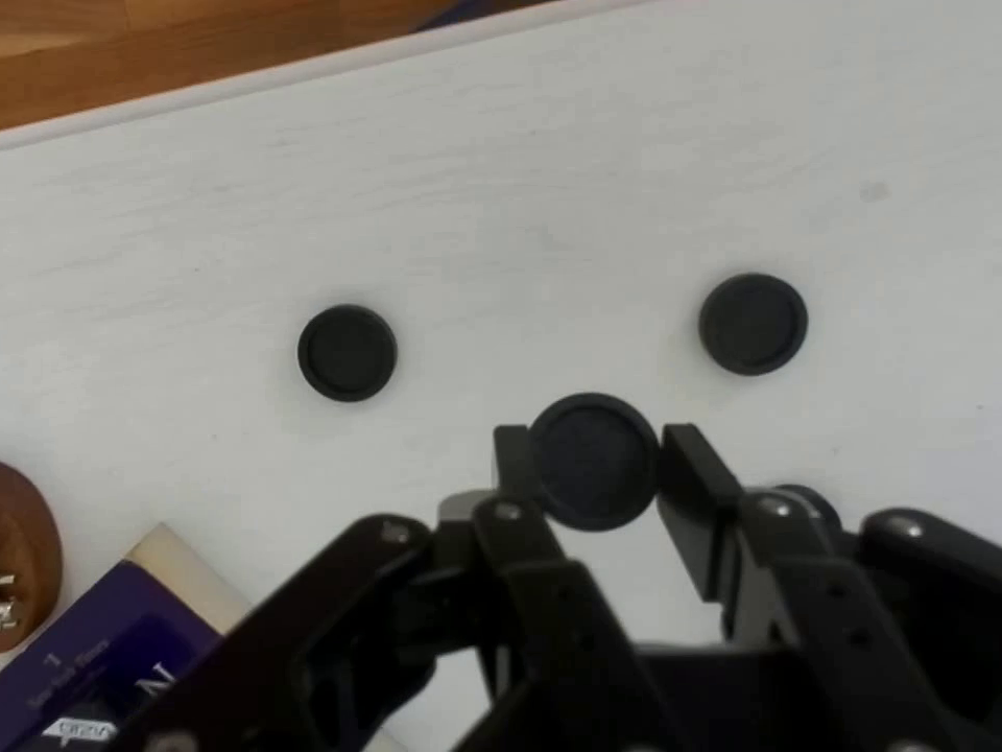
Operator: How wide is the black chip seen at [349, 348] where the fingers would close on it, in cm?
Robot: 3.1 cm.
